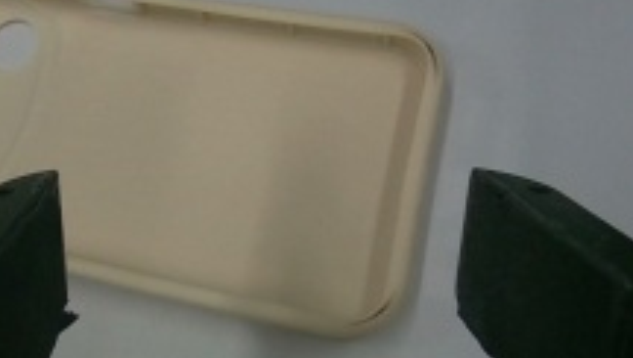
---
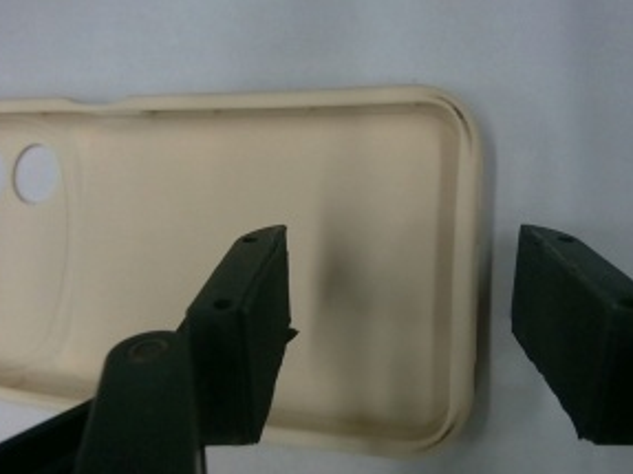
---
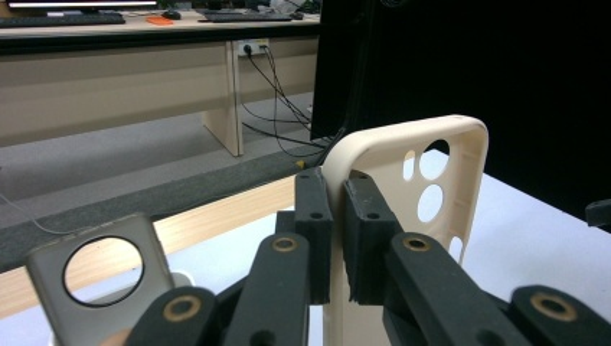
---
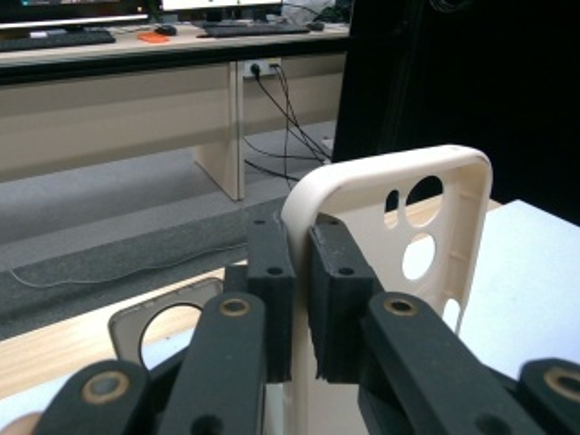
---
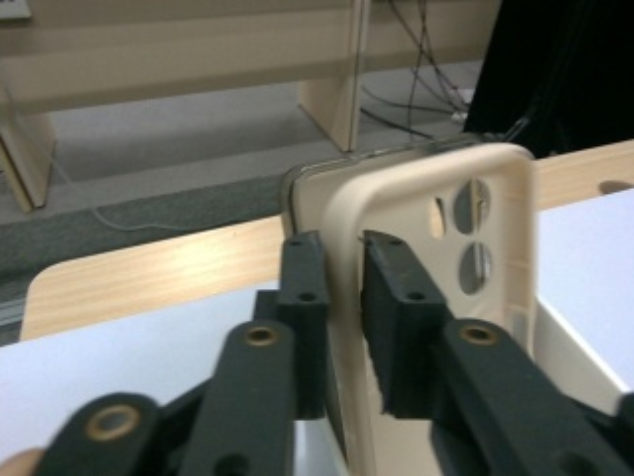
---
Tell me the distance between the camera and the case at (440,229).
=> 4.8in
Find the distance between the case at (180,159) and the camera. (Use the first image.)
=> 7.0in
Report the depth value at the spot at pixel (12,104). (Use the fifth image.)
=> 51.7in
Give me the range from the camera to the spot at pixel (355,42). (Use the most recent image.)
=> 59.8in
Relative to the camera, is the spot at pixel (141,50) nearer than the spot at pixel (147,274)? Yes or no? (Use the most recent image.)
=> no
